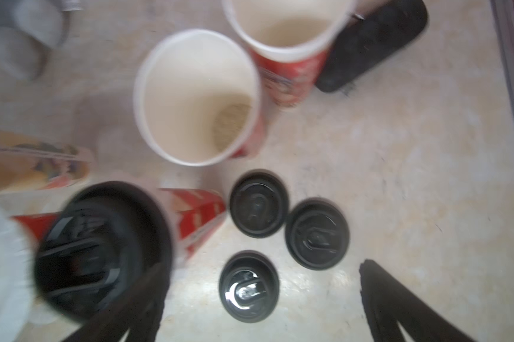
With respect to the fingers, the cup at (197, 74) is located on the left.
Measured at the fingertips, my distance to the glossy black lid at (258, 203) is 185 mm.
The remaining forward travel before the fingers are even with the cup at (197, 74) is 134 mm.
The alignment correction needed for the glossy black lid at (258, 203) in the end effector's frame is 6 mm to the left and 81 mm down.
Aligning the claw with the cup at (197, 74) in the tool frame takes 60 mm to the left and 77 mm up.
